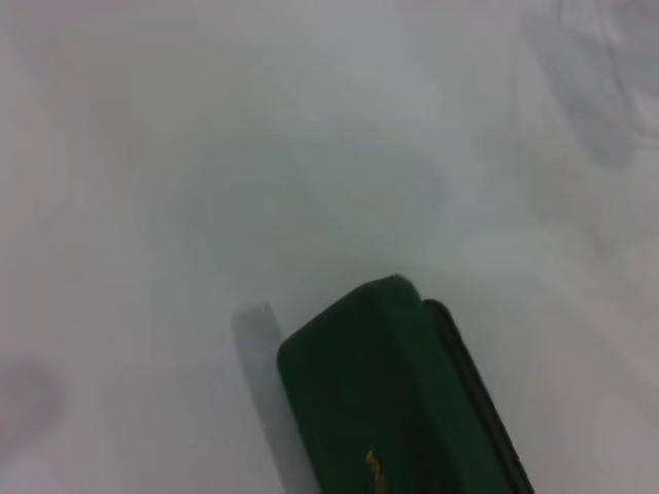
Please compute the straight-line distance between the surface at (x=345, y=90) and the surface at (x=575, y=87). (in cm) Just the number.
14.4
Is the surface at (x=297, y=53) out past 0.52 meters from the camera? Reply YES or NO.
NO
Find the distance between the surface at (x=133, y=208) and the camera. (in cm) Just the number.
28.0
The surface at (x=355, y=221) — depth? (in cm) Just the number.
30.2
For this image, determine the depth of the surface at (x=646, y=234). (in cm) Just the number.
34.8
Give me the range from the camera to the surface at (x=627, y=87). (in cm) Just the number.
38.5
